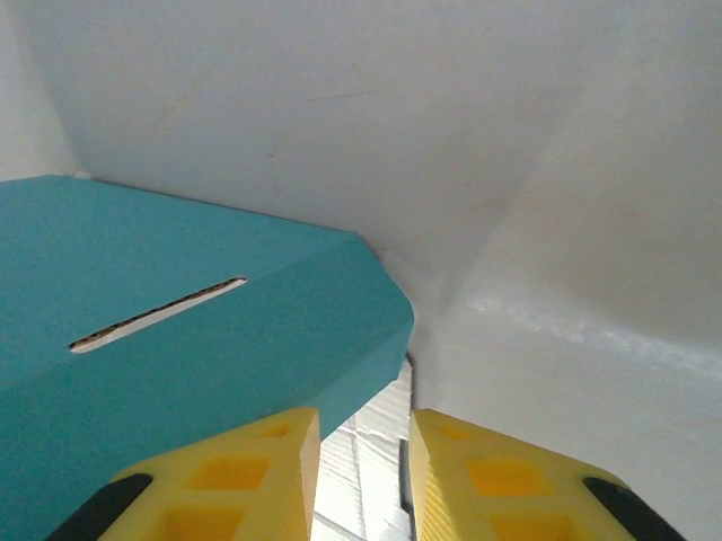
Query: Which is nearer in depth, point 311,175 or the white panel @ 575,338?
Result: white panel @ 575,338
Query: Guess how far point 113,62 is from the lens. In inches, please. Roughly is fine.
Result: 7
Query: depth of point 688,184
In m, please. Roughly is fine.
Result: 0.08
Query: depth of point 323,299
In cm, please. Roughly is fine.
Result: 11
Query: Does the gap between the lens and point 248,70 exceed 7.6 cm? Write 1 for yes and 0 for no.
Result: 1
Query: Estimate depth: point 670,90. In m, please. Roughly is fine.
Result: 0.08
